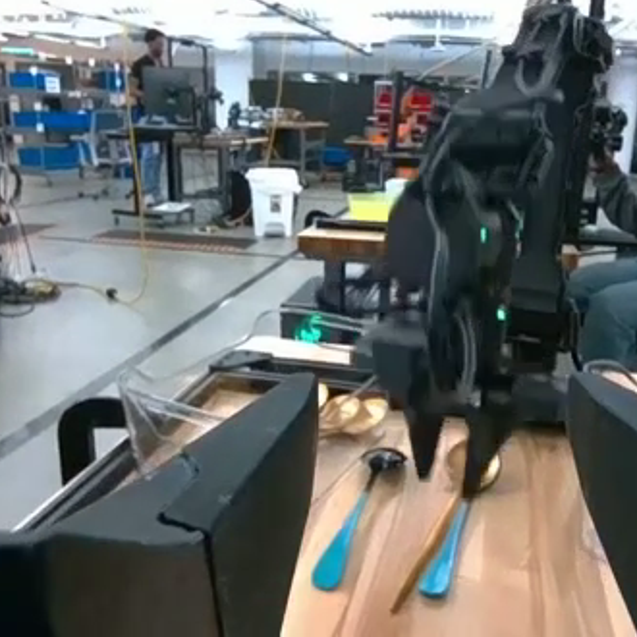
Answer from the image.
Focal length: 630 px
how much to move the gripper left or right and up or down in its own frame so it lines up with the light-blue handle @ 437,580 0.8 inches right, 11.5 inches down
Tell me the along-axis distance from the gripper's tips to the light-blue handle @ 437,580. 10.1 inches
